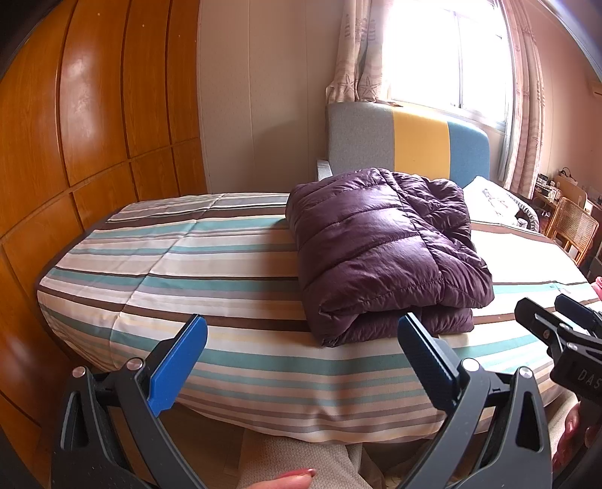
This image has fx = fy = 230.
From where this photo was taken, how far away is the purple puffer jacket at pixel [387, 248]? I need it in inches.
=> Close to 9.7 in.
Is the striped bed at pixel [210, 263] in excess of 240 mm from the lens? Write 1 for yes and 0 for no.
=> 1
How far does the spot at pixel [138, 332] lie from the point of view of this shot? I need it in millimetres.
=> Roughly 235 mm from the viewpoint.
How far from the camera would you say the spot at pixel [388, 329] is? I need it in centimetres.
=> 22.6 cm or so.
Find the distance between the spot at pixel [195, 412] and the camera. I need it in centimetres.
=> It's about 19.2 cm away.
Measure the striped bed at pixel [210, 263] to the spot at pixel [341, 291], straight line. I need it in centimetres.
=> Roughly 24.1 cm.
